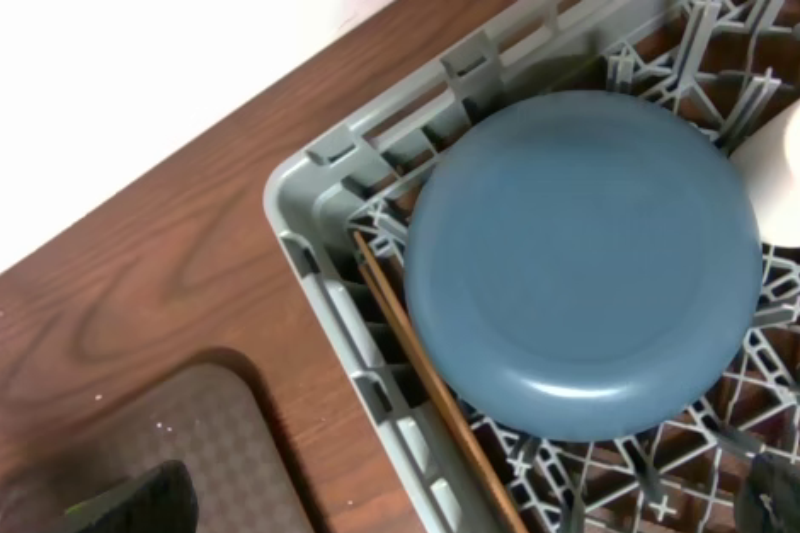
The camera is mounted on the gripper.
- the light-blue bowl located at (586,252) span across: 17.7 centimetres
- depth of the light-blue bowl located at (586,252): 27.1 centimetres
